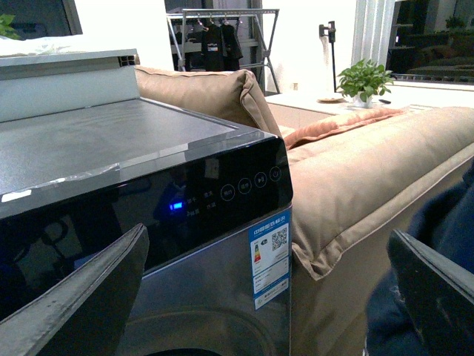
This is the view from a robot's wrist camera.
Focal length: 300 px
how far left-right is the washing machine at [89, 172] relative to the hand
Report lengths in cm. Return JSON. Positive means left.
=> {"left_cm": 14.8}
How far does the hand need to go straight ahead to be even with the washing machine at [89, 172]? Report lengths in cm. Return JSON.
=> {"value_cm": 16.5}
